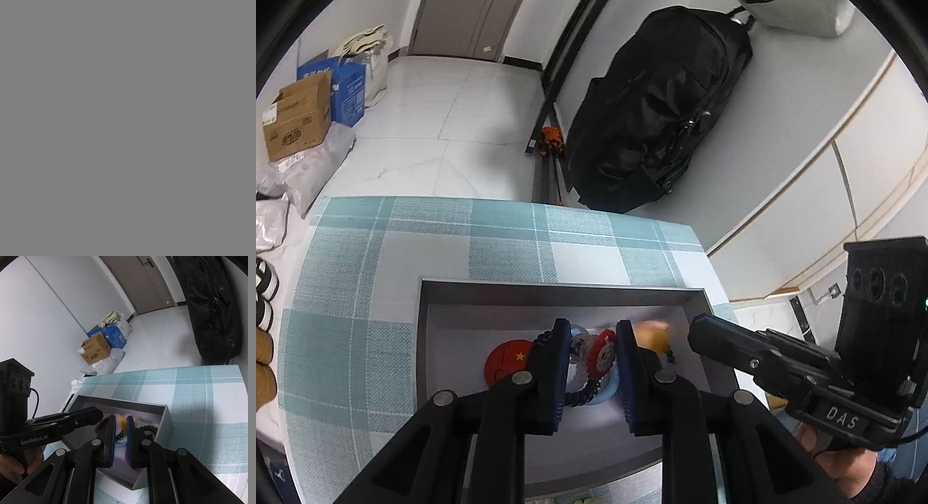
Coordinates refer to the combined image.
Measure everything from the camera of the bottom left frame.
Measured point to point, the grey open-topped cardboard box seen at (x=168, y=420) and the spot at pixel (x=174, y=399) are 73 mm apart.
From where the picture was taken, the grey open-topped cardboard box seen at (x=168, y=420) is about 126 mm away.
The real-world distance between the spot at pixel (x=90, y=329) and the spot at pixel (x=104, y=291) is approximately 893 mm.
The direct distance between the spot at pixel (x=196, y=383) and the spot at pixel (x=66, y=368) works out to 1152 mm.
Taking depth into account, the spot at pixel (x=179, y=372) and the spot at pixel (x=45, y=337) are 1148 mm apart.
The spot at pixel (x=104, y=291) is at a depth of 1561 mm.
